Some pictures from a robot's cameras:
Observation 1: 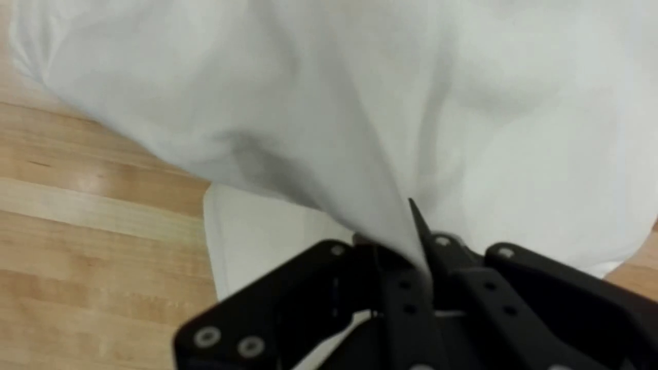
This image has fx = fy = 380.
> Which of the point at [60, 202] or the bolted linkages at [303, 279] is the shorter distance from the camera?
The bolted linkages at [303, 279]
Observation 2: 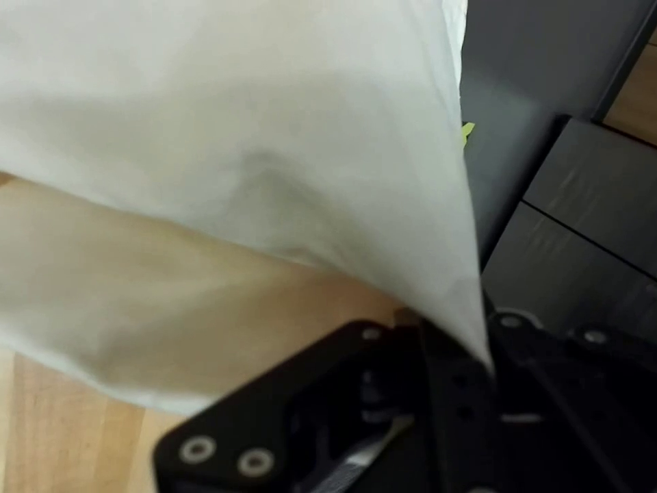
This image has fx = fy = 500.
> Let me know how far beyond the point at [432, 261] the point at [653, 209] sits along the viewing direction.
61.0 inches
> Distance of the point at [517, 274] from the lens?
80.4 inches
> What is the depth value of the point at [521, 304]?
79.6 inches
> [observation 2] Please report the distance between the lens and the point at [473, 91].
62.4 inches
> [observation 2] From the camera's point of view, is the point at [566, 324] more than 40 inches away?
Yes
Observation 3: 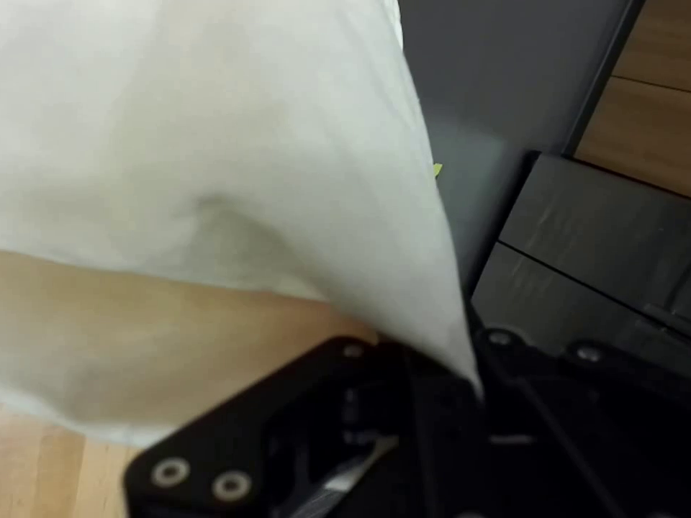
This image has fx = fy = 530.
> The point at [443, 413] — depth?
3.6 inches
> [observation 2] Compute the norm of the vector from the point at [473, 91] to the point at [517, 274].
32.8 inches
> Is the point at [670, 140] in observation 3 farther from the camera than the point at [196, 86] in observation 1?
Yes
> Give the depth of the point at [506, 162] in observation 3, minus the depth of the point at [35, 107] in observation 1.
68.8 inches
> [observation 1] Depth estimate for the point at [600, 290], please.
4.0 inches
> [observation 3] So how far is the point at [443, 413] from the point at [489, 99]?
71.3 inches
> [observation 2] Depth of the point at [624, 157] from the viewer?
69.8 inches
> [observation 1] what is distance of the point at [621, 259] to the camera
9.3 inches
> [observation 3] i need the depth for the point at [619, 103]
78.2 inches
